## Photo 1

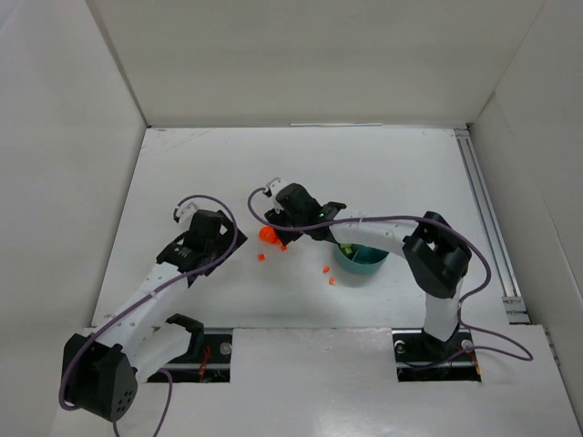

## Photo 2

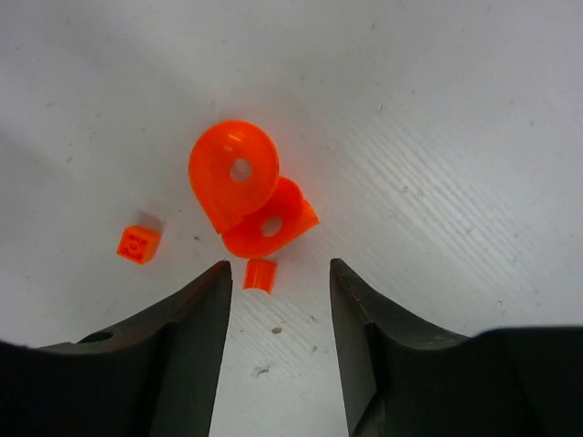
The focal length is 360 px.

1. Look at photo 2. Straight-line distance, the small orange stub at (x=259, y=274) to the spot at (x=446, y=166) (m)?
Best guess: 0.116 metres.
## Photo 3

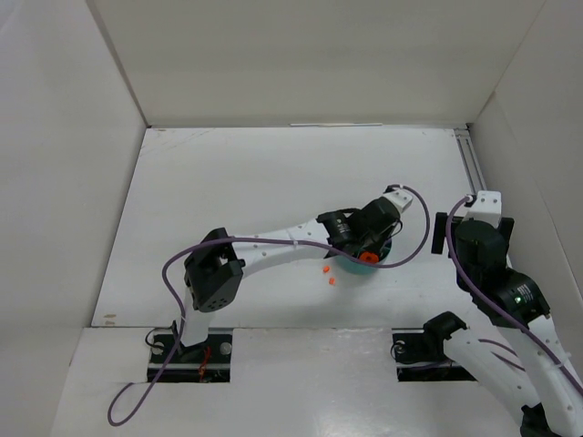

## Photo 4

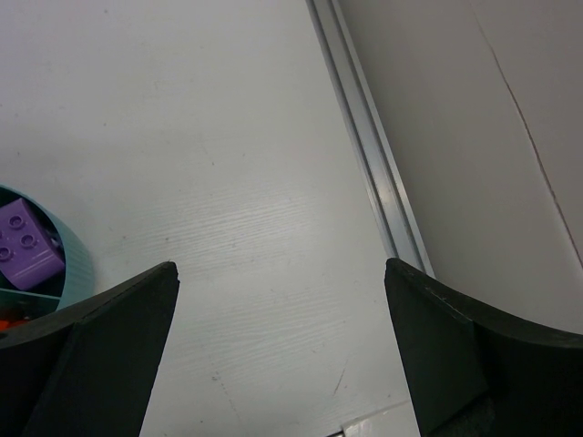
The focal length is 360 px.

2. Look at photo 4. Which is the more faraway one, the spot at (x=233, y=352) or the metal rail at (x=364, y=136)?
Probably the metal rail at (x=364, y=136).
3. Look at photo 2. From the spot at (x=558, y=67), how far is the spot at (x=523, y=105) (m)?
About 0.025 metres, straight-line.
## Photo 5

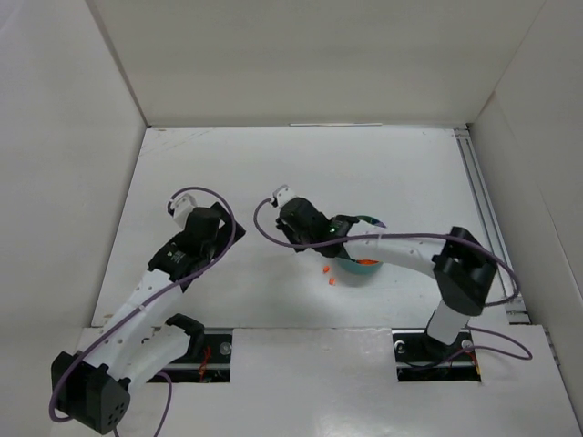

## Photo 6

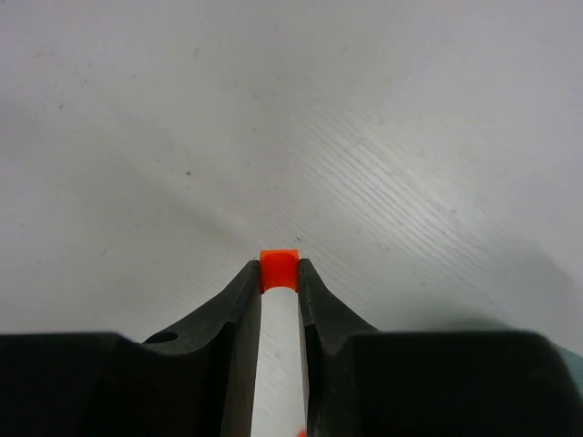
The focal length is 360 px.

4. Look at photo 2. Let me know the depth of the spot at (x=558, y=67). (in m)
I'd say 0.182 metres.
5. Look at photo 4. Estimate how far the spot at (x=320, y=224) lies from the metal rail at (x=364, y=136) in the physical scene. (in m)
Somewhere around 0.146 metres.
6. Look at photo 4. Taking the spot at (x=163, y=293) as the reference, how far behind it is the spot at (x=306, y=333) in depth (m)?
I'd say 0.250 metres.
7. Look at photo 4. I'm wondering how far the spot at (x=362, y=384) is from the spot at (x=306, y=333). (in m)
Close to 0.081 metres.
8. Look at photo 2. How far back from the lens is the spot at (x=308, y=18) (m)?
The depth is 0.185 metres.
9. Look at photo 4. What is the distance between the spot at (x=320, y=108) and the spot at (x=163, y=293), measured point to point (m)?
Somewhere around 0.383 metres.
